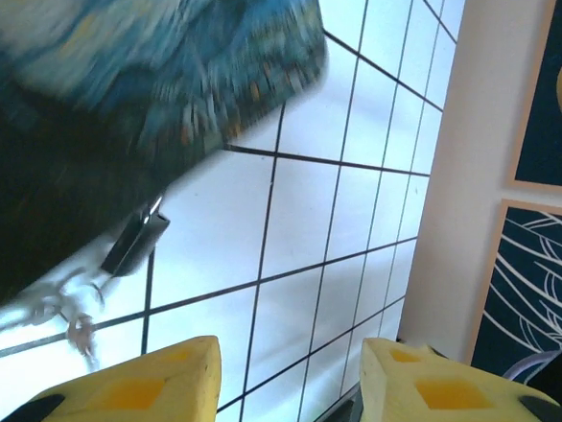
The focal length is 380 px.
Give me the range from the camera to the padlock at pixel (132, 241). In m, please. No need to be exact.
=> The padlock at pixel (132, 241) sits about 0.20 m away.
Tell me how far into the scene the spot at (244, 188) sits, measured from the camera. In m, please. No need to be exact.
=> Around 0.26 m.
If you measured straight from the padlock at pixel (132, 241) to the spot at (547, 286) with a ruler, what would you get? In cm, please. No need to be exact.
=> It's about 61 cm.
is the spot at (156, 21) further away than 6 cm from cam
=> Yes.
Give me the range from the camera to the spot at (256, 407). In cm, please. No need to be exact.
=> Close to 33 cm.
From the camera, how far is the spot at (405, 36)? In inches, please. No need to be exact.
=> The camera is 17 in from the spot at (405, 36).
